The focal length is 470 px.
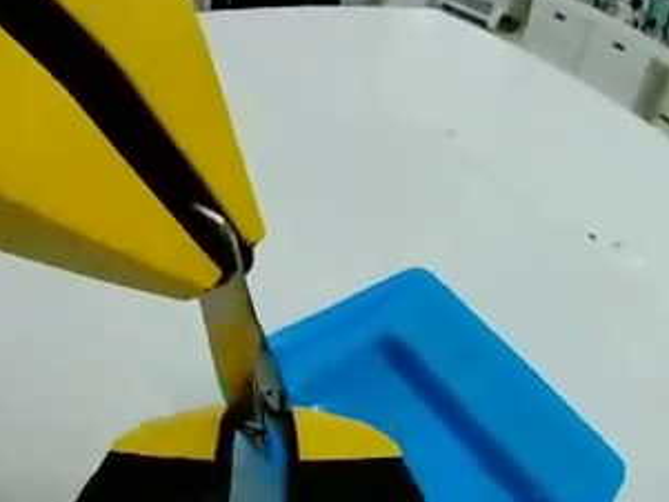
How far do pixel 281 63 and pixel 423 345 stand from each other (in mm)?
446

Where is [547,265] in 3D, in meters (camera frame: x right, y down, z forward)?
(0.184, 0.018, 0.375)

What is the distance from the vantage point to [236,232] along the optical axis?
0.06 m

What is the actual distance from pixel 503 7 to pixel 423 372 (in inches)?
108.84

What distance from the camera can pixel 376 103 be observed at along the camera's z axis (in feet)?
1.76

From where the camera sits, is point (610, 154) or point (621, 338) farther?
point (610, 154)

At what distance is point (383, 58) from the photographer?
0.66 meters

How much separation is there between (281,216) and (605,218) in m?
0.36

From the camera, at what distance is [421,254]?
353 mm

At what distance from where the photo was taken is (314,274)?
0.32 m

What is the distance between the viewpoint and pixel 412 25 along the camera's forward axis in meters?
0.86

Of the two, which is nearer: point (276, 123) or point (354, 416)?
point (354, 416)

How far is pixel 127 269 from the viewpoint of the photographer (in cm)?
5.2

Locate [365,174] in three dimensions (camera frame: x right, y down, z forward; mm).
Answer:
(29, -68, 419)

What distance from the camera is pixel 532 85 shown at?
734 mm

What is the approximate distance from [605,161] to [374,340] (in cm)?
48.9

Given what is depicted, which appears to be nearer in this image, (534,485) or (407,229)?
(534,485)

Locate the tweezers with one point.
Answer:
(243,358)
